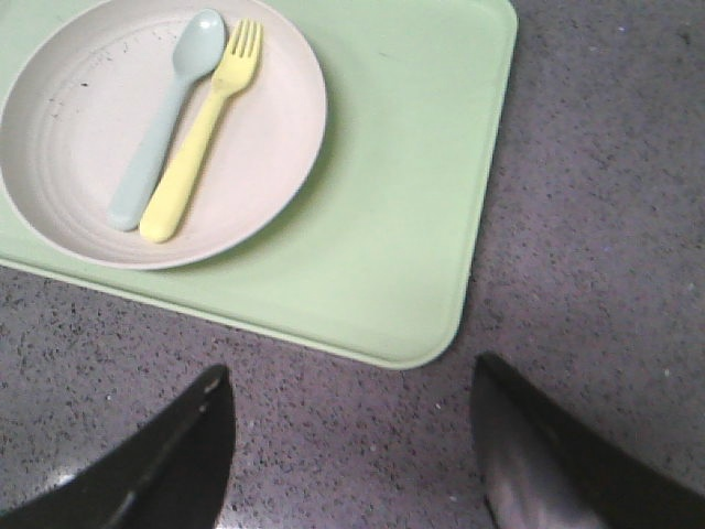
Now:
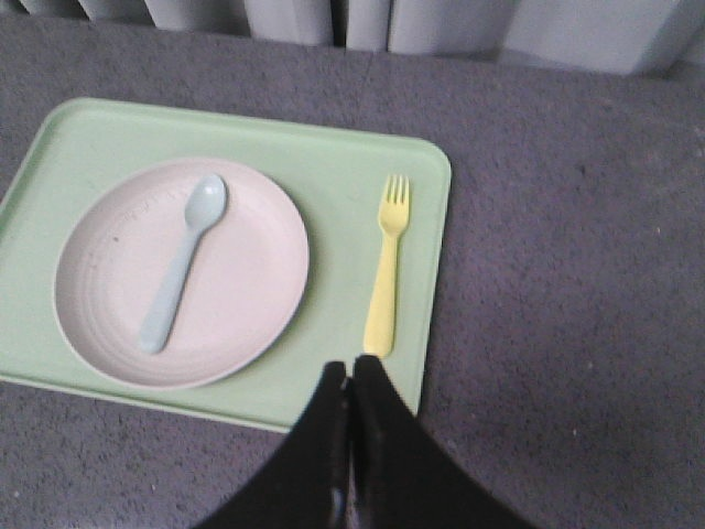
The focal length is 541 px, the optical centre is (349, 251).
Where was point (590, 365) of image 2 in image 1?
[688, 282]
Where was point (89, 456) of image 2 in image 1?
[31, 352]
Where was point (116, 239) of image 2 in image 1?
[85, 85]
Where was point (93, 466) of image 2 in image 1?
[34, 365]
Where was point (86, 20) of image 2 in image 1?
out of view
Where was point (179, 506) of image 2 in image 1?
[140, 418]
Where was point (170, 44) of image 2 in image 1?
out of view
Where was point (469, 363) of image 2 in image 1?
[527, 270]
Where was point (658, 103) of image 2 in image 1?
out of view
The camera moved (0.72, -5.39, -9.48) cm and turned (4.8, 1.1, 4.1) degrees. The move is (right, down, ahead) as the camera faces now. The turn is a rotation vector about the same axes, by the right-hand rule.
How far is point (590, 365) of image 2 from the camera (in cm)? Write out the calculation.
Match in image 1: (688, 282)
Lens distortion: small
Without the rotation = (688, 282) rotated by (-4.8, -1.1, -4.1) degrees = (679, 303)
Parallax in x = 679 - 590 = 89 px
Pixels from centre = 679 - 349 = 330 px
Depth = (focal length * move right - pixels from centre * move ahead) / parallax = (541 * 0.72 - 330 * (-9.48)) / 89 = (389.52 - (-3128.4)) / 89 = 3517.92 / 89 = 39.5 cm
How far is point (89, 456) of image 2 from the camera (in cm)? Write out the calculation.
Match in image 1: (31, 352)
Lens distortion: small
Without the rotation = (31, 352) rotated by (-4.8, -1.1, -4.1) degrees = (20, 425)
Parallax in x = 20 - 89 = -69 px
Pixels from centre = 20 - 349 = -329 px
Depth = (focal length * move right - pixels from centre * move ahead) / parallax = (541 * 0.72 - (-329) * (-9.48)) / (-69) = (389.52 - 3118.92) / (-69) = -2729.4 / (-69) = 39.6 cm
